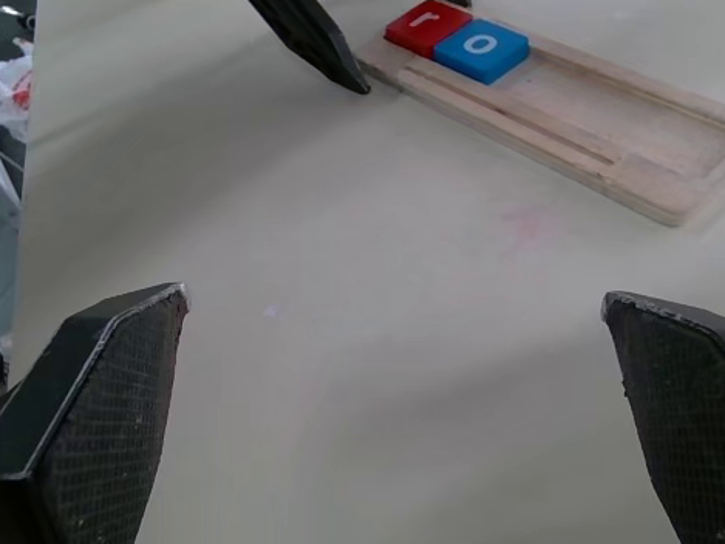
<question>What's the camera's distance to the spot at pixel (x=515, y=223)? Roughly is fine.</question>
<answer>0.21 m</answer>
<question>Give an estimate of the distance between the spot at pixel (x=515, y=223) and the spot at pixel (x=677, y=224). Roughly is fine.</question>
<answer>0.05 m</answer>
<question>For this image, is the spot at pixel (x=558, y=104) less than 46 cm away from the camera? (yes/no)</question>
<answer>Yes</answer>
